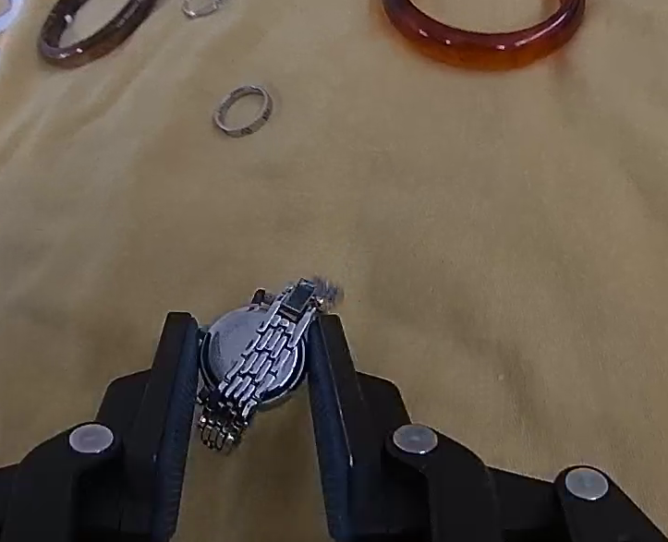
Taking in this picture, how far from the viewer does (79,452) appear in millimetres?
72

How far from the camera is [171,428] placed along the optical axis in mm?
84

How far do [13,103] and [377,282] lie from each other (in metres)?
0.196

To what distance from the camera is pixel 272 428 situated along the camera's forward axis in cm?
14.3

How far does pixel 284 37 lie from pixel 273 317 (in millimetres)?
127

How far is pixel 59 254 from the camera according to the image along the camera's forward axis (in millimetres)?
184

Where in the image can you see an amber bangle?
(481,6)

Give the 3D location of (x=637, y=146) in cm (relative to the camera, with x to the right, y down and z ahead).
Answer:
(9.0, -3.3, 14.8)

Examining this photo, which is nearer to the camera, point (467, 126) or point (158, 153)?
point (467, 126)

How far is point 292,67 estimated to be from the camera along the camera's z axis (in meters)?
0.194

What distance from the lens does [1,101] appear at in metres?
0.234

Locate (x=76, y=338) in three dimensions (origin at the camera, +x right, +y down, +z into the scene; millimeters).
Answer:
(-81, 23, 168)

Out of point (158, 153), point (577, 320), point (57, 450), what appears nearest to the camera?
point (57, 450)

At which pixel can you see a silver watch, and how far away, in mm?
(254, 359), 115 mm

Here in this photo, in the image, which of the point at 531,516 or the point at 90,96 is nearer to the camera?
the point at 531,516

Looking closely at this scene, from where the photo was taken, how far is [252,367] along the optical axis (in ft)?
0.374

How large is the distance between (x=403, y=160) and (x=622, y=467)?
0.106 meters

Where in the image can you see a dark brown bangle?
[102, 9]

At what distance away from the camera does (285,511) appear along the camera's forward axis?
0.132 m

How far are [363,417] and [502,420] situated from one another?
0.055 metres
